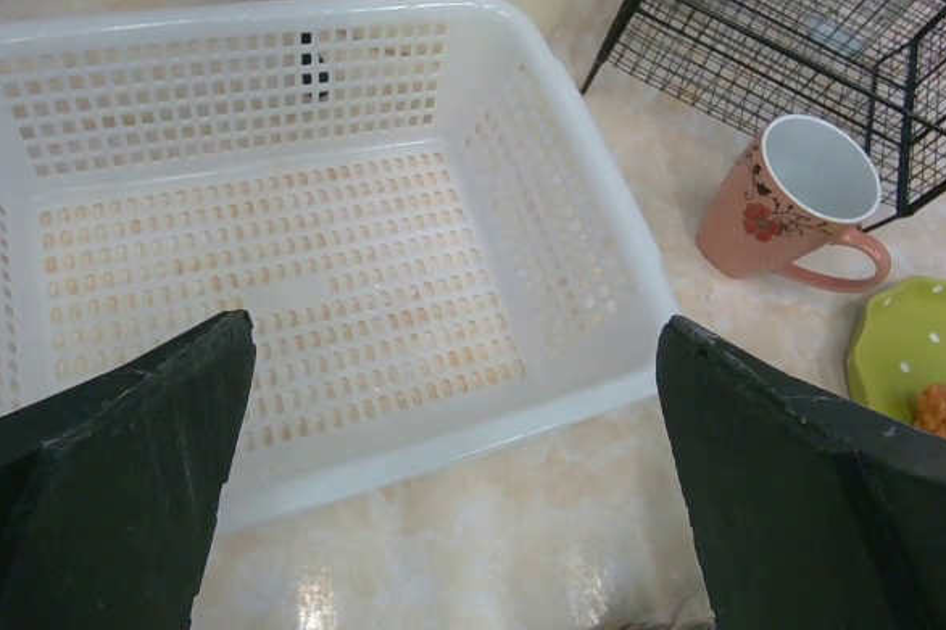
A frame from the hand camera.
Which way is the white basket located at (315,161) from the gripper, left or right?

Left.

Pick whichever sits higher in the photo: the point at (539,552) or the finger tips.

The finger tips.

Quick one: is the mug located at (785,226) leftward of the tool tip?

No.

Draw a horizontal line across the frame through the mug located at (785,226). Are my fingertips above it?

No.

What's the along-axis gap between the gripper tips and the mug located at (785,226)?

0.200m.

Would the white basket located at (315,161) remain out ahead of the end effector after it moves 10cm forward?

Yes.

